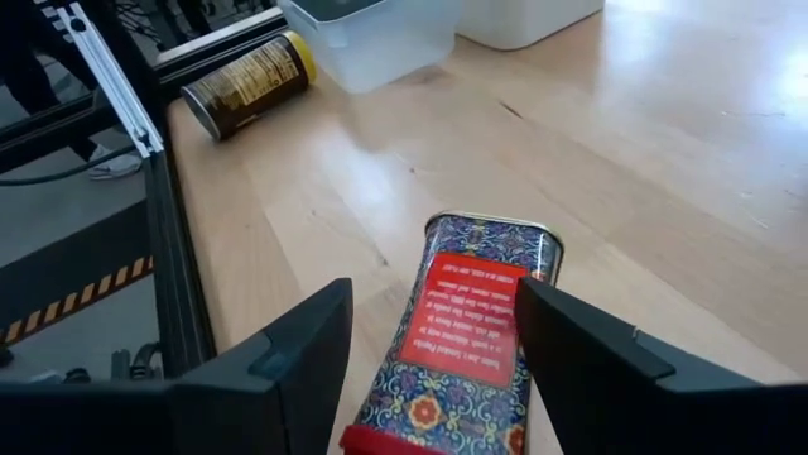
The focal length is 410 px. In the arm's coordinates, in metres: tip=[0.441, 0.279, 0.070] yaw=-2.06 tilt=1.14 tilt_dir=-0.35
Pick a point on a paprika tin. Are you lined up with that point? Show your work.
Paprika tin: at (470, 331)
Spot straight below the gripper: (445, 310)
Error right in the image ≈ 0.006 m
Error up in the image ≈ -0.007 m
Image right, in the arm's axes = (cos(yaw), sin(yaw)) = (cos(-2.06), sin(-2.06)) = (-0.470, -0.883)
Image up, in the arm's axes = (-sin(yaw), cos(yaw)) = (0.883, -0.470)
Move = error right × image right + error up × image up = 0.006 × (-0.470, -0.883) + (-0.007) × (0.883, -0.470) = (-0.009, -0.002) m
Goal = tip + move = (0.441, 0.279) + (-0.009, -0.002) = (0.432, 0.277) m
Distance to move = √((-0.009)² + (-0.002)²) = 0.009 m
Lined up (within 0.02 m)? 0.009 < 0.02, so yes
